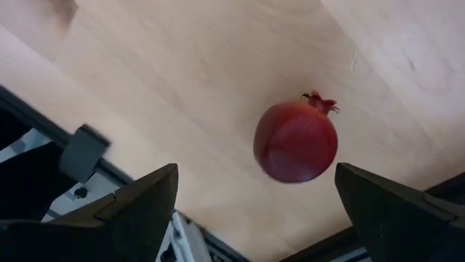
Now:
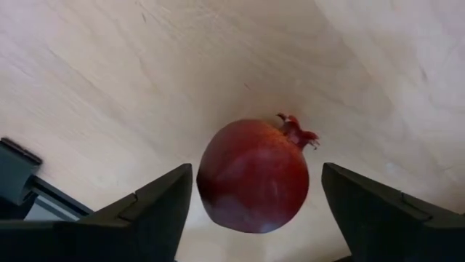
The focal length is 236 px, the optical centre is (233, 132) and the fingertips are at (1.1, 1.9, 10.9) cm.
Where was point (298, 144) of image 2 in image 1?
[323, 111]
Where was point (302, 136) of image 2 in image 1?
[325, 104]
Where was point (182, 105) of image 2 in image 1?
[232, 94]
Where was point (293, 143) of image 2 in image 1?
[319, 110]
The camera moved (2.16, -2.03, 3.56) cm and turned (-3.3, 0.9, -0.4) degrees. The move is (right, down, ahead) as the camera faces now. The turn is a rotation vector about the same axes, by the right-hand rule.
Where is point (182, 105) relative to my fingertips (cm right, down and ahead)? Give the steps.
In image 1: (232, 94)
Lens distortion: small
Without the rotation = (232, 94) rotated by (3.3, -0.9, 0.4) degrees = (229, 80)
Parallax in x = 229 - 182 = 47 px
Pixels from centre = 229 - 233 = -4 px
Depth = (focal length · move right - pixels from centre · move ahead) / parallax = (236 · 2.16 - (-4) · 3.56) / 47 = (509.76 - (-14.24)) / 47 = 524 / 47 = 11.1 cm
Right of the camera = (x - centre x) · depth / focal length = (182 - 233) · 11.1 / 236 = -2.4 cm
Down from the camera = (y - centre y) · depth / focal length = (105 - 132) · 11.1 / 236 = -1.3 cm
Offset = (right, down, depth) - fingertips = (-2.4, -1.3, 11.1) - (1.1, 1.9, 10.9) = (-3.5, -3.2, 0.2) cm
Between the fingers? no
